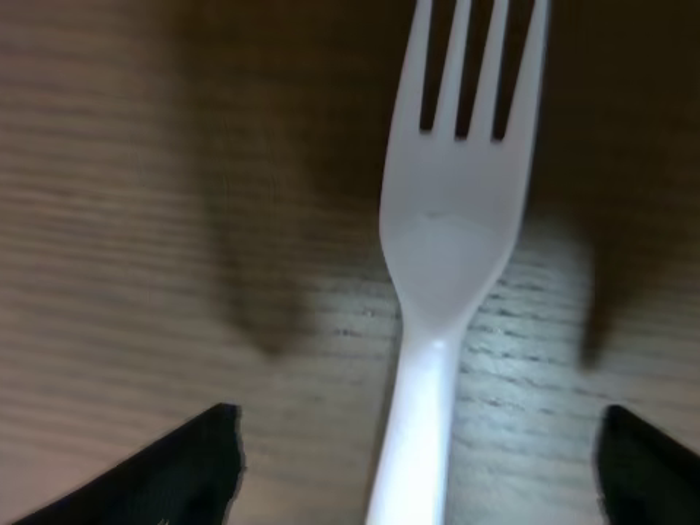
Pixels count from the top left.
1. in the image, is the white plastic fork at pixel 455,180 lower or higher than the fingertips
Higher.
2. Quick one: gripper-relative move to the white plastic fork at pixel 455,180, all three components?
Right by 0.9 cm, up by 4.8 cm and forward by 1.2 cm.
